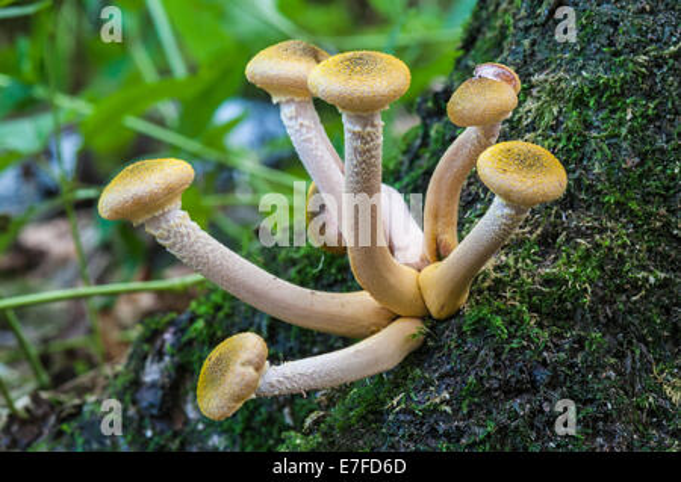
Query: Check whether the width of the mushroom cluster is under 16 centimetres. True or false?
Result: true
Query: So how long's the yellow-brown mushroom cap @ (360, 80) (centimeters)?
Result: 2.4 centimetres
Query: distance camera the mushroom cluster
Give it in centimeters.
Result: 24.8 centimetres
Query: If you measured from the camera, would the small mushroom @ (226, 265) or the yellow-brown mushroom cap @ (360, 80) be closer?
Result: the yellow-brown mushroom cap
